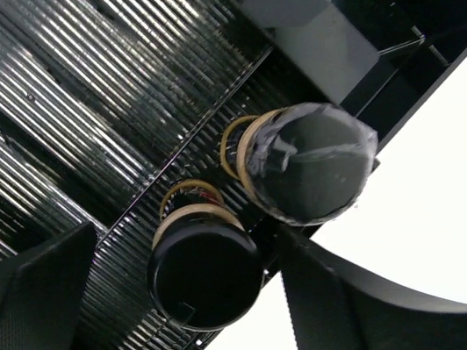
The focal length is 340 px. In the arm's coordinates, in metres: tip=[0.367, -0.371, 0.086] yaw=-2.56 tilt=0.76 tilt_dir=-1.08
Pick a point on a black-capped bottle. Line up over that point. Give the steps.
Black-capped bottle: pixel (206, 276)
Spot straight below the gripper: (184, 229)
Error right in the picture: about 0.006 m
Error up in the picture: about -0.006 m
Picture right, in the arm's axes = (cos(yaw), sin(yaw)) = (cos(-2.56), sin(-2.56)) = (-0.836, -0.549)
Picture up, in the arm's axes = (-sin(yaw), cos(yaw)) = (0.549, -0.836)
Move = error right * picture right + error up * picture up = 0.006 * (-0.836, -0.549) + (-0.006) * (0.549, -0.836) = (-0.008, 0.002) m
New position = tip + move = (0.367, -0.371) + (-0.008, 0.002) = (0.359, -0.369) m
Length of the move = sqrt((-0.008)^2 + 0.002^2) = 0.008 m
Lined up before the move (within 0.02 m)? 0.008 < 0.02, so yes
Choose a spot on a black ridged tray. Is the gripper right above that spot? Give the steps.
Black ridged tray: pixel (50, 108)
Spot straight below the gripper: (184, 229)
Error right in the picture: about -0.076 m
Error up in the picture: about 0.057 m
Picture right, in the arm's axes = (cos(yaw), sin(yaw)) = (cos(-2.56), sin(-2.56)) = (-0.836, -0.549)
Picture up, in the arm's axes = (-sin(yaw), cos(yaw)) = (0.549, -0.836)
Move = error right * picture right + error up * picture up = -0.076 * (-0.836, -0.549) + 0.057 * (0.549, -0.836) = (0.095, -0.006) m
New position = tip + move = (0.367, -0.371) + (0.095, -0.006) = (0.462, -0.377) m
Length of the move = sqrt(0.095^2 + (-0.006)^2) = 0.095 m
Lined up (within 0.02 m)? 0.095 >= 0.02, so no
